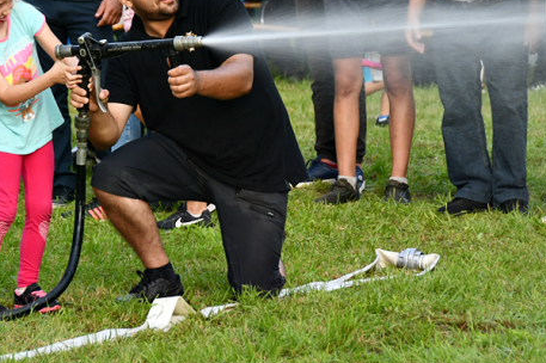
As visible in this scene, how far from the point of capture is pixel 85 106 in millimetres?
7957

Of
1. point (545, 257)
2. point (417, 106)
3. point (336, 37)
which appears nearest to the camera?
point (545, 257)

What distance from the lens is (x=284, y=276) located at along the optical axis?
933 centimetres

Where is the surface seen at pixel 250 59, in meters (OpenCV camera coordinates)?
(-0.10, -0.53, 8.41)

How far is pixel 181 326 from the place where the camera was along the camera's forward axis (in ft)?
26.7

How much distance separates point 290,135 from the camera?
9.11 m

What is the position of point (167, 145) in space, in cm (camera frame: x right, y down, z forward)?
(-49, -17, 909)

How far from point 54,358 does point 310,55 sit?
25.5ft

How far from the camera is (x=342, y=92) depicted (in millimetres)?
12814

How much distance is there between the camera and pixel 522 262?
965 cm

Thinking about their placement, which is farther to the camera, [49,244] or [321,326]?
[49,244]

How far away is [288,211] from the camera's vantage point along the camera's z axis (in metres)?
12.1

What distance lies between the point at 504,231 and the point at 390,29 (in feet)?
7.12

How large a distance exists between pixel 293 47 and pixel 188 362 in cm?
1444

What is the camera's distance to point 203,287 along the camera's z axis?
9420mm

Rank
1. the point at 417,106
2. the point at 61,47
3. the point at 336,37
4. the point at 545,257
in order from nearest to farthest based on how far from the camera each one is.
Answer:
1. the point at 61,47
2. the point at 545,257
3. the point at 336,37
4. the point at 417,106

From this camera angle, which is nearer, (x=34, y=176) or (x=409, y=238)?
(x=34, y=176)

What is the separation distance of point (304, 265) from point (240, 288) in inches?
43.5

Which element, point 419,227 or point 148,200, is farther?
point 419,227

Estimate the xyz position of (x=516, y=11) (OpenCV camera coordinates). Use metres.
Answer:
(1.47, -1.02, 11.70)

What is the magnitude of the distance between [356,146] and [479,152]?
1122mm

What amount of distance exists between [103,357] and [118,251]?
10.2 ft

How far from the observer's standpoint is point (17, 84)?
8632 millimetres
